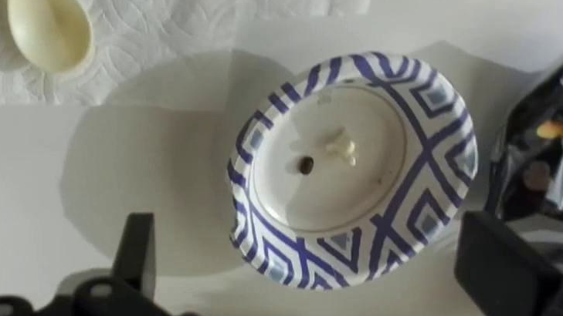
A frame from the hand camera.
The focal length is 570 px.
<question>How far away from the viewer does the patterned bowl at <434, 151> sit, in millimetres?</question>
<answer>350</answer>
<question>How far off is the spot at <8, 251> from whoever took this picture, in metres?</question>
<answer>0.312</answer>
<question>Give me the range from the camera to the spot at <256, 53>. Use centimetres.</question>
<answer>30.8</answer>
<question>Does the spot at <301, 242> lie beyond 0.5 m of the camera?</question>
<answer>Nope</answer>
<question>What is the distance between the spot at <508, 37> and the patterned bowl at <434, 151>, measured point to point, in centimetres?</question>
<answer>8.1</answer>
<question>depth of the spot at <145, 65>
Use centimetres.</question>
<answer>29.0</answer>
